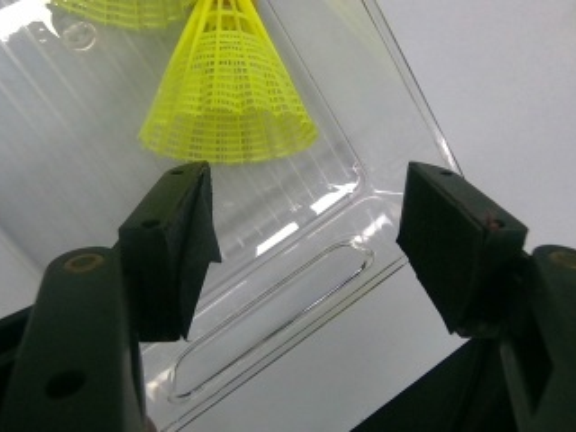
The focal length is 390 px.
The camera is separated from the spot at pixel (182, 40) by 5 inches.
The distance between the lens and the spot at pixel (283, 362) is 8 inches.
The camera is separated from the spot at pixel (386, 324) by 9 inches.
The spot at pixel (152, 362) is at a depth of 8 inches.
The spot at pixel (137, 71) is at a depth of 7 inches.
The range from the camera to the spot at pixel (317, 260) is 8 inches.
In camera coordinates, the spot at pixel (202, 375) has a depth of 8 inches.
